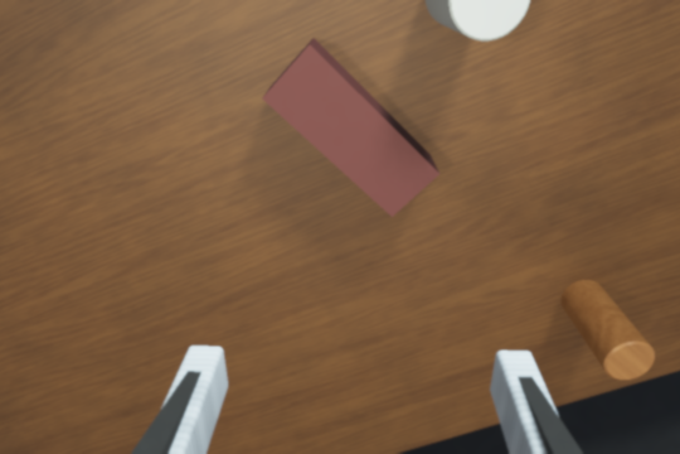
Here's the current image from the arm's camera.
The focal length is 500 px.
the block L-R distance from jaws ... 5mm to the left
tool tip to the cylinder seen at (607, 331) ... 283mm
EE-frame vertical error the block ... 2mm up
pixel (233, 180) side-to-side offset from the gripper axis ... 90mm to the left
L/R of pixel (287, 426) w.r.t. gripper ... Left
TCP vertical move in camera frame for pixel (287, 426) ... Down
